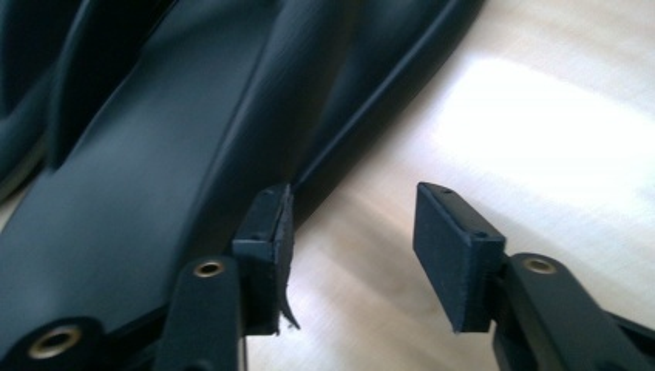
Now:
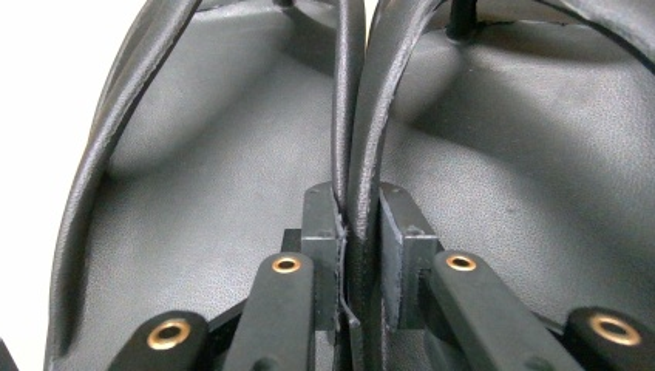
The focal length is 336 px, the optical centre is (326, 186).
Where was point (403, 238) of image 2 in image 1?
moved
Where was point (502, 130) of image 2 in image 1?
out of view
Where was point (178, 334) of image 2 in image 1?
on the gripper
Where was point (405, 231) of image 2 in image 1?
moved
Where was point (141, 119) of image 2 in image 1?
out of view
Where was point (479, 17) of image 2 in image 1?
out of view
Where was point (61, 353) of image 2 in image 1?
out of view
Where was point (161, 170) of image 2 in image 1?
out of view
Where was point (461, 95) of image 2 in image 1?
out of view
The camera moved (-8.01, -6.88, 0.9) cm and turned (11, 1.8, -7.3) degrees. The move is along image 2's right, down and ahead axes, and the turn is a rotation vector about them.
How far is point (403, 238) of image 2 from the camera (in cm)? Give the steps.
Same point in image 1: it moved, so can't triangulate
Depth ≈ 7.4 cm
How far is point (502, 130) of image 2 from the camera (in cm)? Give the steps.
Same point in image 1: out of view, so can't triangulate
Depth ≈ 14.1 cm
